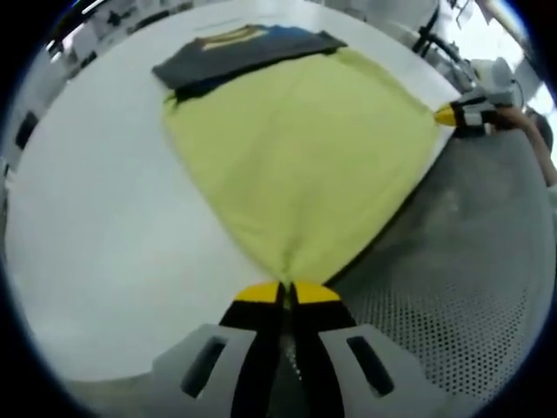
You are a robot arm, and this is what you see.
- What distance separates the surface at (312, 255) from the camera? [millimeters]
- 127 mm.
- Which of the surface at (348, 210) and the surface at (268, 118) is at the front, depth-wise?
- The surface at (348, 210).
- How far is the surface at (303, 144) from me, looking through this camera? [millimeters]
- 159 mm.
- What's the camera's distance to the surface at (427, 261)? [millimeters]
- 146 mm.
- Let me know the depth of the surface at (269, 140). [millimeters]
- 157 mm.
